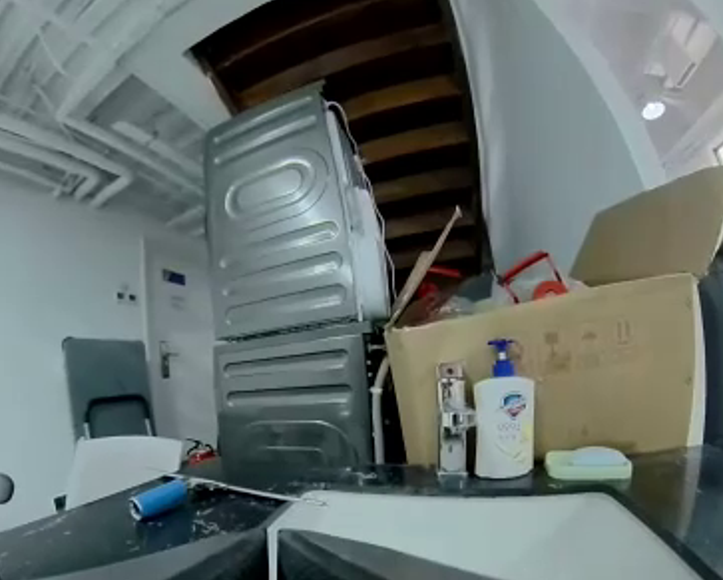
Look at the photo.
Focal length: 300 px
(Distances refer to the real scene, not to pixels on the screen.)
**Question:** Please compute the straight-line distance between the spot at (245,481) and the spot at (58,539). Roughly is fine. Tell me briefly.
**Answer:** Just about 299 millimeters.

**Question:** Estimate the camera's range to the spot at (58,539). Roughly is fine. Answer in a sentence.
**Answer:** It's 143 millimeters away.

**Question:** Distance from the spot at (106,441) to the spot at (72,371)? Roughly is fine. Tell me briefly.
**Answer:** Close to 1133 millimeters.

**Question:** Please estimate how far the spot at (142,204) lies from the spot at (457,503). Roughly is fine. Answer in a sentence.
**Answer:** They're about 3115 millimeters apart.

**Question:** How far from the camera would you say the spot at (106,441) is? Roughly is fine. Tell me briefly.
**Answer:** Close to 619 millimeters.

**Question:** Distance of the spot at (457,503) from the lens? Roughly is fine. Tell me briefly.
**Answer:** Estimated at 345 millimeters.

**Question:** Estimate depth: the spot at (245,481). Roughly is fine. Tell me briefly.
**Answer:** Approximately 399 millimeters.

